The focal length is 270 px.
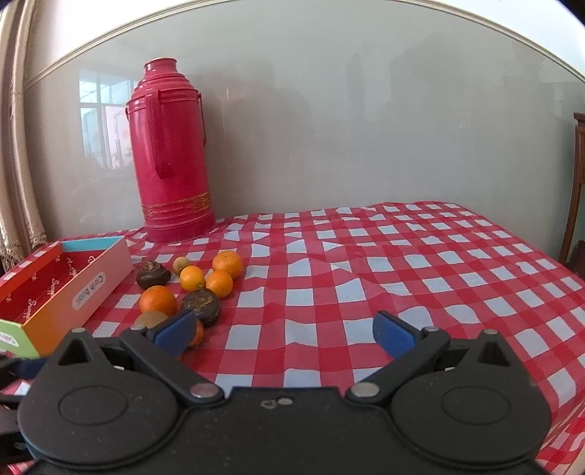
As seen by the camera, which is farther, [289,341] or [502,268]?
[502,268]

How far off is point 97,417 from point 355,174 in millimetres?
614

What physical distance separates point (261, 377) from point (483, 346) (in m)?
0.167

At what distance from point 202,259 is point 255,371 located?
244 mm

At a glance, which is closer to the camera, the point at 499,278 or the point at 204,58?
the point at 499,278

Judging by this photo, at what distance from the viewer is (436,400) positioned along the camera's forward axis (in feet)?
0.157

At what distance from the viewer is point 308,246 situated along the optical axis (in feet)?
1.322

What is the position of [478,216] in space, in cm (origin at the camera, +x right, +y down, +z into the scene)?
(41.9, -6.8, 48.2)

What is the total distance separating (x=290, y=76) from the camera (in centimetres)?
50.3

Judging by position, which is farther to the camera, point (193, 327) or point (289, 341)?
point (289, 341)

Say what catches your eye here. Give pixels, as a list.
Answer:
- box (59,288)

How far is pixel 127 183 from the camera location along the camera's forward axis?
589 mm

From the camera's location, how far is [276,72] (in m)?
0.500

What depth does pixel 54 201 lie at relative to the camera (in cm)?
59.8

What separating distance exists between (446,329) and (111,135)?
2.499 feet

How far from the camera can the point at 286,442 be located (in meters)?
0.042

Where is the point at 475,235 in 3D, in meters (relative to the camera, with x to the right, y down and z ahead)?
(0.332, -0.021, 0.392)

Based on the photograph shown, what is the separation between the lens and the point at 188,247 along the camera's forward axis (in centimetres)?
45.2
